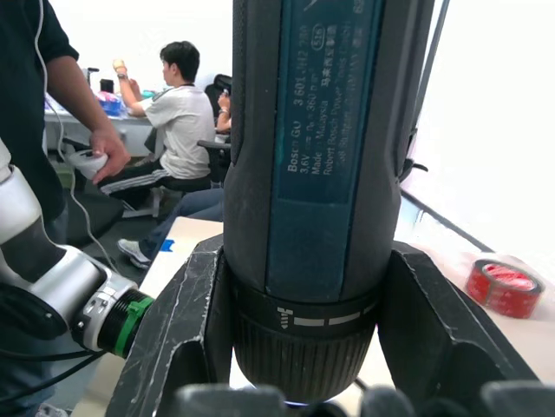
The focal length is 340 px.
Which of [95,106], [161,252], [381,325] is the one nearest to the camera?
[381,325]

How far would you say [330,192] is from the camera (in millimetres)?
61

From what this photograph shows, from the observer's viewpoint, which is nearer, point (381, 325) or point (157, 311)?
point (157, 311)

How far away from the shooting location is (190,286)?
65mm

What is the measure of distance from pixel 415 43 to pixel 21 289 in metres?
0.329

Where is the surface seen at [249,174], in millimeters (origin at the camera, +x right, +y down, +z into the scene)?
(-6, -5, 63)

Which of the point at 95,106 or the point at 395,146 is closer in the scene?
the point at 395,146

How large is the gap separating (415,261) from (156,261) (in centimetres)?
51.2

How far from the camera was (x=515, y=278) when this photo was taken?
1.866 feet

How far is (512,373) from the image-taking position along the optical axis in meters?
0.054

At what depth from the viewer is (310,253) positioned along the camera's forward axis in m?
0.065

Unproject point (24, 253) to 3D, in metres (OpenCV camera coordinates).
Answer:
(-0.205, 0.040, 0.272)

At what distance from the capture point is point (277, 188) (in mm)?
62

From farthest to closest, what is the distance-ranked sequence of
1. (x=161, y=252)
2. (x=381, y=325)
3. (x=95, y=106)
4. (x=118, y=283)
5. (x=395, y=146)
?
(x=95, y=106)
(x=161, y=252)
(x=118, y=283)
(x=381, y=325)
(x=395, y=146)

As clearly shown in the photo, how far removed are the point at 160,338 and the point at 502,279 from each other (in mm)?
637

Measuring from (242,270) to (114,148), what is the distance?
699 mm

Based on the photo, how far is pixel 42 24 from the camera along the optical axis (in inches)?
25.01

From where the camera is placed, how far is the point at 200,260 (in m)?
0.072

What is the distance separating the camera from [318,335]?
0.073 metres

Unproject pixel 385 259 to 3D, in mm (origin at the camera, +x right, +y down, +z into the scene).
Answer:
(22, 12, 72)

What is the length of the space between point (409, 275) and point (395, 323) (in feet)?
0.042
